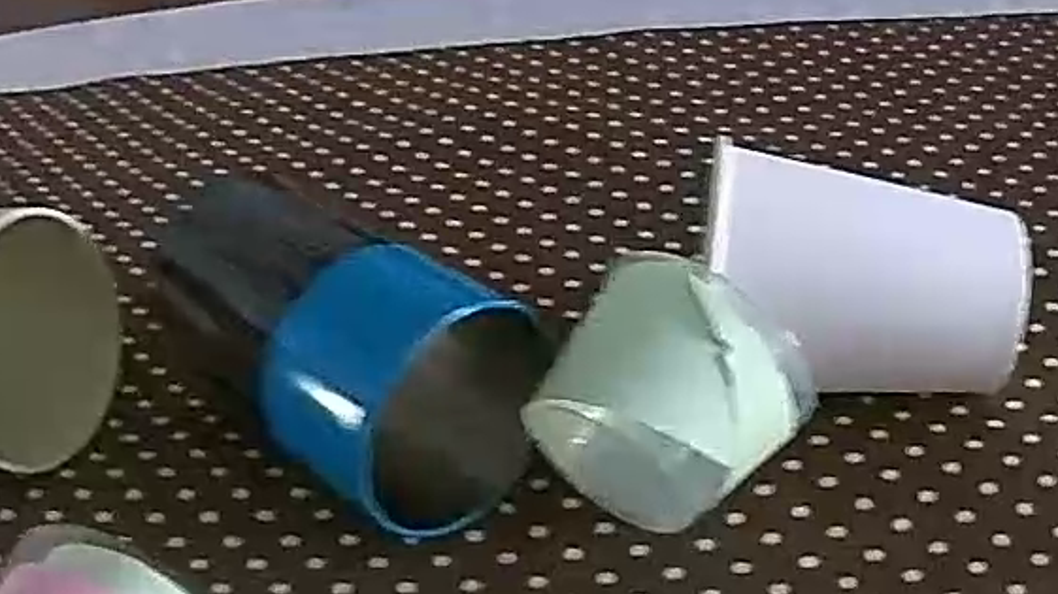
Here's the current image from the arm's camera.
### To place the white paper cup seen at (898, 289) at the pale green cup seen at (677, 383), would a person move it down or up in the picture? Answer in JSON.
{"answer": "down"}

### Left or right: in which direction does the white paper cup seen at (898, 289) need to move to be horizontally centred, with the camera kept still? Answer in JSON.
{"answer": "left"}

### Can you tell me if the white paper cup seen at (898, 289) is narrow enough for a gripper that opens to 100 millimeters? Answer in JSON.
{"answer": true}

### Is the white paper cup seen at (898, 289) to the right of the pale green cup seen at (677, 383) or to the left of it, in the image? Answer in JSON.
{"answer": "right"}

